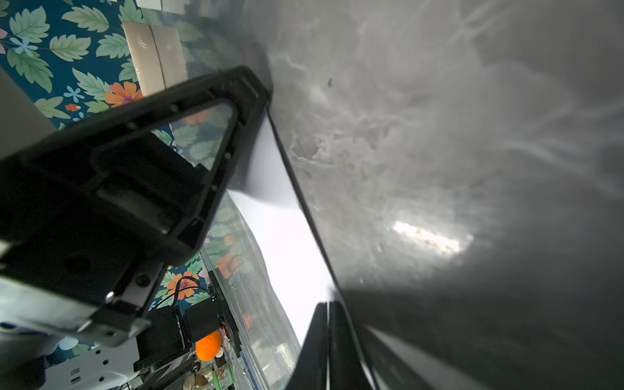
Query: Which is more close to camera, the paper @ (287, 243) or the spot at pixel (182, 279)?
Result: The paper @ (287, 243), by the look of it.
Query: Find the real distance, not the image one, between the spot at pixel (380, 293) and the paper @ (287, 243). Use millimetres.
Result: Estimated: 64 millimetres.
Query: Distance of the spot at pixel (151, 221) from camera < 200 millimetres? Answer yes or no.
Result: Yes
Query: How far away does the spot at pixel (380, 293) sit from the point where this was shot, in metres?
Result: The depth is 0.073 metres.
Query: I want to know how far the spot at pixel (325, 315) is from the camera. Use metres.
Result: Roughly 0.084 metres.
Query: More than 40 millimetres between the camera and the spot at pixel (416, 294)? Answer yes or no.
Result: Yes
